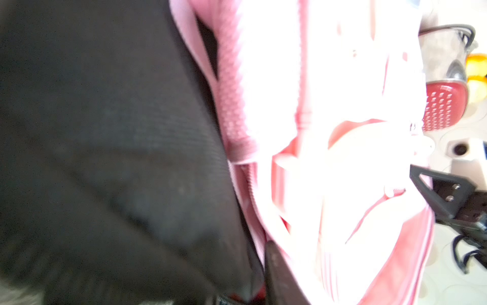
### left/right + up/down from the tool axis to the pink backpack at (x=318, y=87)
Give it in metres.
right: 0.033, up: 0.078

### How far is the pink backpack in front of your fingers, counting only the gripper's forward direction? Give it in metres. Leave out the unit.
0.015

